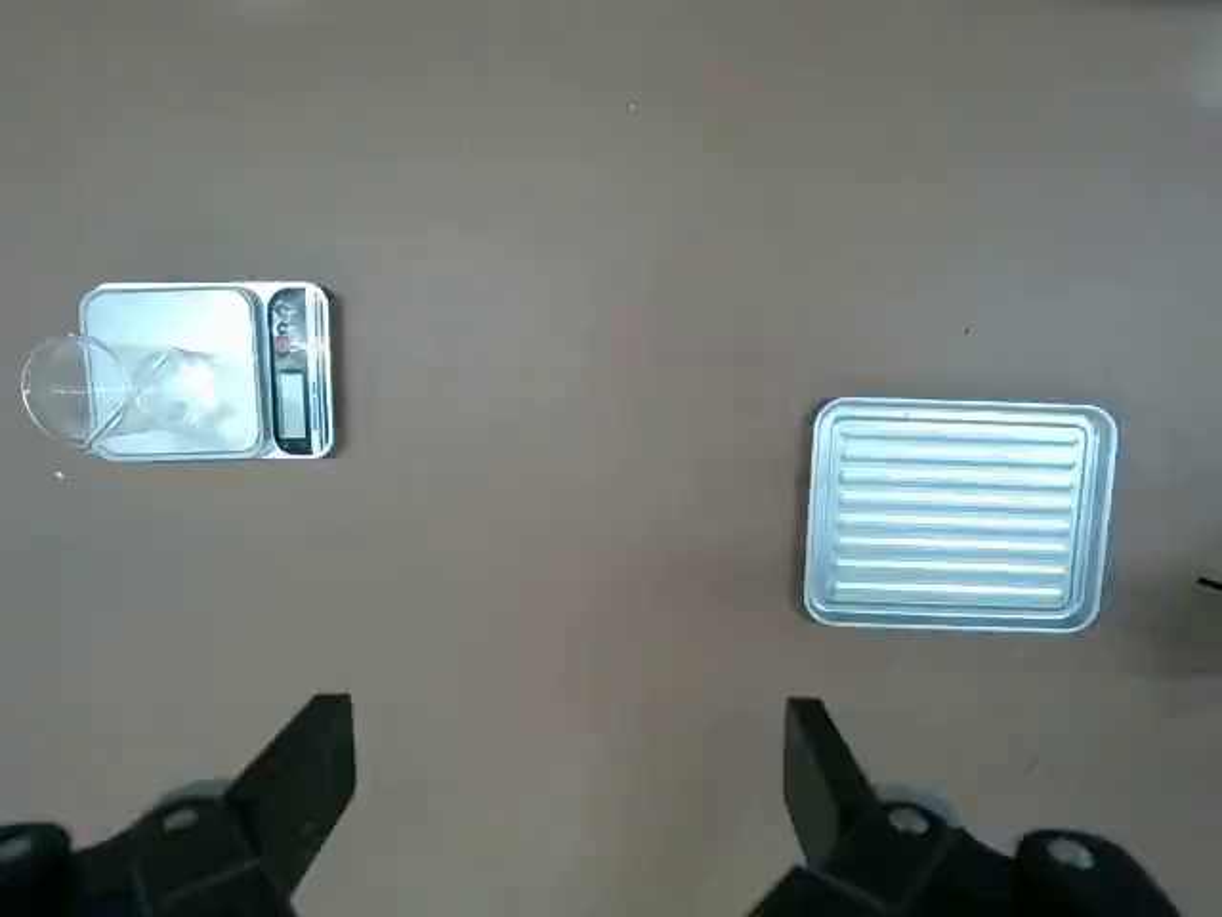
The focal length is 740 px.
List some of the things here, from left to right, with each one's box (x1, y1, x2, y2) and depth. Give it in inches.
- clear glass: [21, 334, 223, 449], 22.6 in
- silver digital scale: [80, 281, 334, 462], 24.5 in
- ridged metal tray: [804, 397, 1117, 632], 25.2 in

